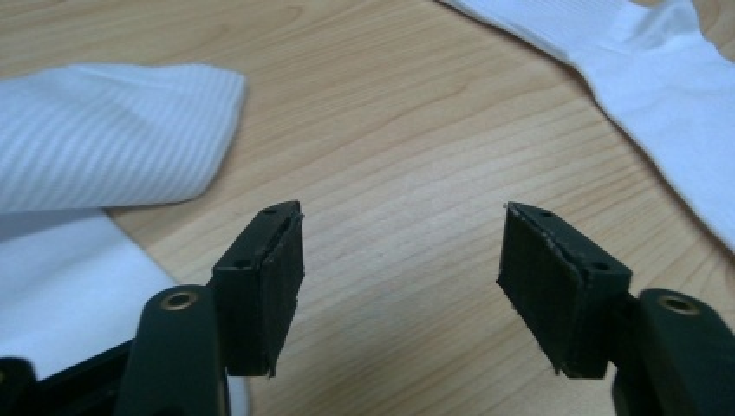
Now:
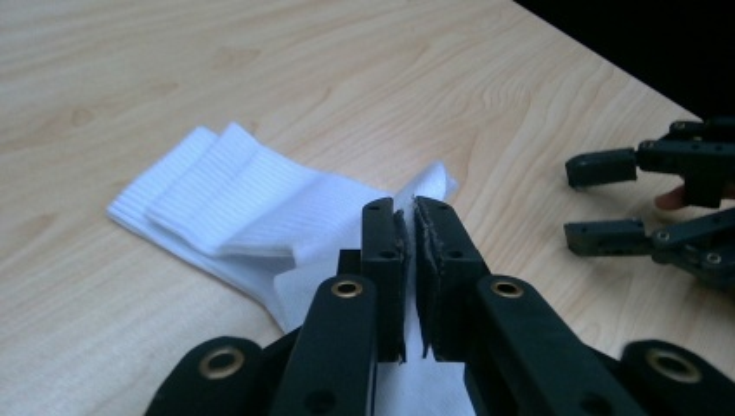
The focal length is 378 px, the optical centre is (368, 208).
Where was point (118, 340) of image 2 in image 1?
[440, 66]
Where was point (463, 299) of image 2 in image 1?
on the gripper
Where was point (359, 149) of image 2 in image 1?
out of view
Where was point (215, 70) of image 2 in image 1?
out of view
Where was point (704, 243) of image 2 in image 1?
moved
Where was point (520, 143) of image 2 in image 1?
out of view
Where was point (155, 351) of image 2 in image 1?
[469, 77]
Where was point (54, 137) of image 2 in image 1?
out of view
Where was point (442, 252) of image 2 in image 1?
on the gripper
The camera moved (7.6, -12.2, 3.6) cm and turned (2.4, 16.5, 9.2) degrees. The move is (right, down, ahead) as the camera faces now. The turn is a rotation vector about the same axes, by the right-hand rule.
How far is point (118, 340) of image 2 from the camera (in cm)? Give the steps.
Same point in image 1: (440, 66)
Lens distortion: small
With the camera's turn undone = (440, 66) rotated by (-2.4, -16.5, -9.2) degrees = (308, 84)
Shift in y = 84 − 340 = -256 px
Pixels from centre = 84 − 208 = -124 px
Depth = (focal length × move down − pixels from centre × move ahead) / shift = (378 × (-12.2) − (-124) × 3.6) / (-256) = (-4611.6 − (-446.4)) / (-256) = -4165.2 / (-256) = 16.3 cm
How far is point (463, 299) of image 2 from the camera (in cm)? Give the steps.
Same point in image 1: it moves with the camera, so can't triangulate
Depth ≈ 7.8 cm
